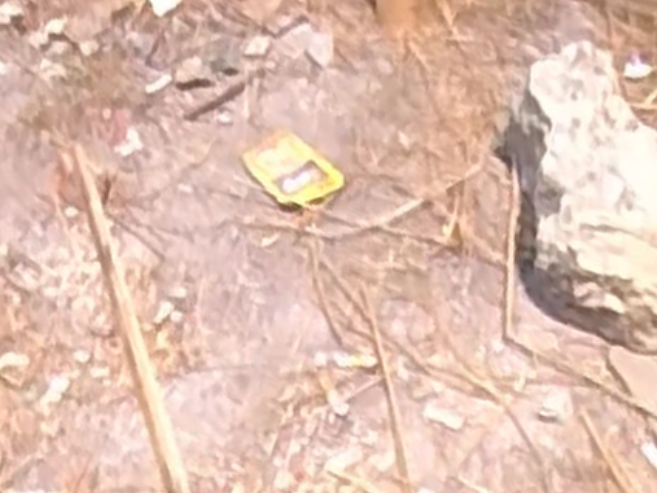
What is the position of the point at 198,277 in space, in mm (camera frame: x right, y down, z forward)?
(-119, 28, 1122)

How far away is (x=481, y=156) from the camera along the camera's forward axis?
1217 millimetres

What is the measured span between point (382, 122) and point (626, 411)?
40.2cm

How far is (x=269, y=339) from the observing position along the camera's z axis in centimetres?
108.7

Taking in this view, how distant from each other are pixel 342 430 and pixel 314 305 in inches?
5.64

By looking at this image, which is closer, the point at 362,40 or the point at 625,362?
the point at 625,362

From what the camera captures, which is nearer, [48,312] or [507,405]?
[507,405]

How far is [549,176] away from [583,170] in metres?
0.030

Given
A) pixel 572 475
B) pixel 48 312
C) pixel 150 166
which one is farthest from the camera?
pixel 150 166

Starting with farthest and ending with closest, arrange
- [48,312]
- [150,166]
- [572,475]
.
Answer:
[150,166] > [48,312] > [572,475]

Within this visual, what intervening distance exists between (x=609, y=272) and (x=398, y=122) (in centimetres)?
31.5

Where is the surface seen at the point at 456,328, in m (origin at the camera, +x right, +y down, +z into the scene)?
(0.115, 0.073, 1.094)

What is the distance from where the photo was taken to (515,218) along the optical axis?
1151mm

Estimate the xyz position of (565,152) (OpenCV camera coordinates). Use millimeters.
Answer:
(209, -83, 1090)

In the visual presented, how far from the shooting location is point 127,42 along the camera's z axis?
1.359 meters

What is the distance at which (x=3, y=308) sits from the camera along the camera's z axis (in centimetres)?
112.1

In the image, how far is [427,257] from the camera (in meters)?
1.135

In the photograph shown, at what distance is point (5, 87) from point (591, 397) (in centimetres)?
69.7

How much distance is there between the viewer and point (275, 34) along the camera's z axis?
1.358 metres

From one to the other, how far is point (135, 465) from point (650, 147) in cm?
53.8

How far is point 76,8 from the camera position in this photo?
4.570 feet

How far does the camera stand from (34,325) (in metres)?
1.100

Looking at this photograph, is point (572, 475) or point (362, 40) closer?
point (572, 475)
